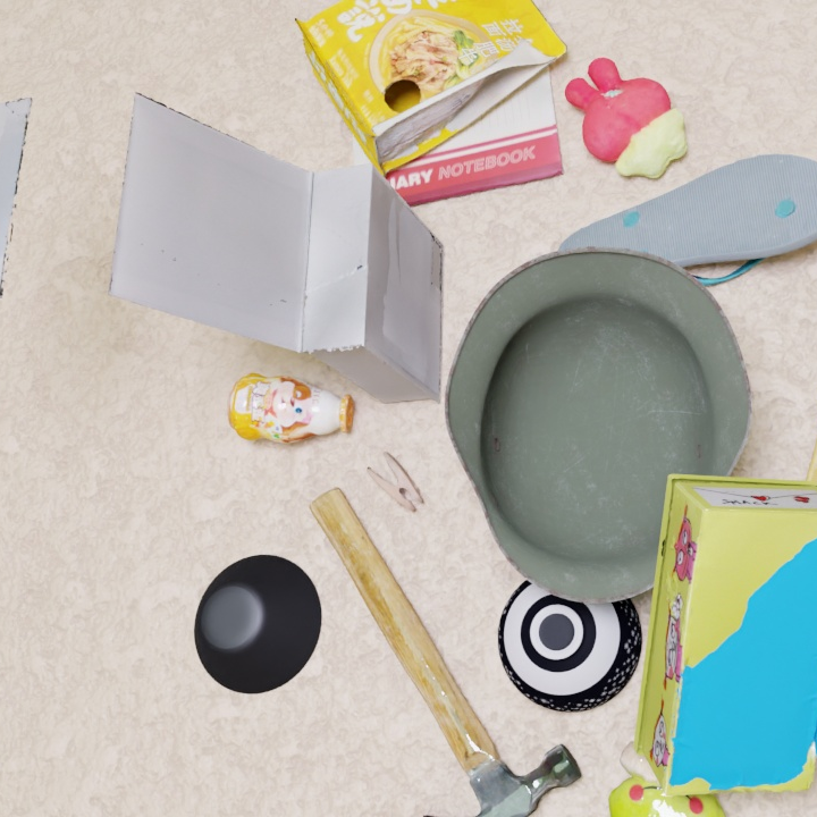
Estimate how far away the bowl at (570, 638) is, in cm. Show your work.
Endpoints: (498, 646), (642, 646)
Physical size ~ 11.7 cm
Size in the image = 642 - 498 = 144 px
Focal length ~ 1040 px
Depth = focal length * physical size / size in the image = 1040 * 11.7 / 144 = 84.5 cm
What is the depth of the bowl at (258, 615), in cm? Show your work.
Endpoints: (257, 555), (257, 693)
Physical size ~ 12.2 cm
Size in the image = 693 - 555 = 138 px
Depth = focal length * physical size / size in the image = 1040 * 12.2 / 138 = 91.9 cm
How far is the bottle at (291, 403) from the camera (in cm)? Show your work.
Endpoints: (228, 404), (353, 418)
Physical size ~ 11.6 cm
Size in the image = sqrt((353 - 228)**2 + (418 - 404)**2) = 126 px
Depth = focal length * physical size / size in the image = 1040 * 11.6 / 126 = 95.7 cm
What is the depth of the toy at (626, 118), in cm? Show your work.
Endpoints: (572, 79), (660, 177)
Physical size ~ 12.5 cm
Size in the image = sqrt((660 - 572)**2 + (177 - 79)**2) = 132 px
Depth = focal length * physical size / size in the image = 1040 * 12.5 / 132 = 98.5 cm
